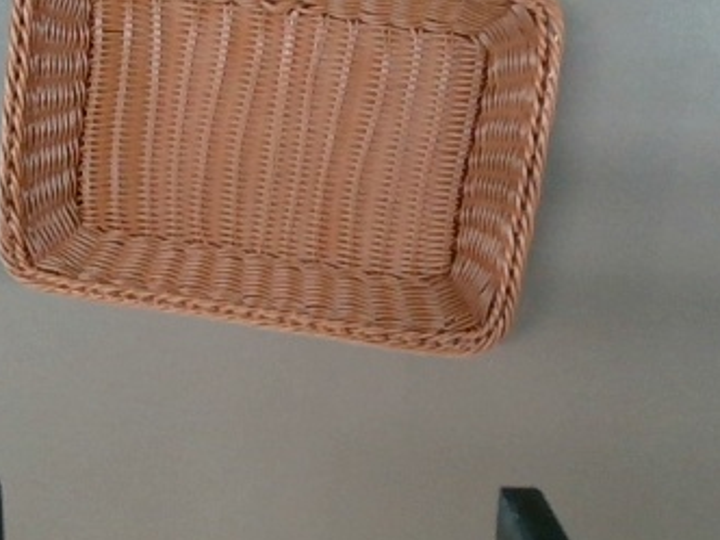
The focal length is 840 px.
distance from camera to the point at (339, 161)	23.2 inches
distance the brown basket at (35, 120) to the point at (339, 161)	8.2 inches
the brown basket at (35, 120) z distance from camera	21.1 inches
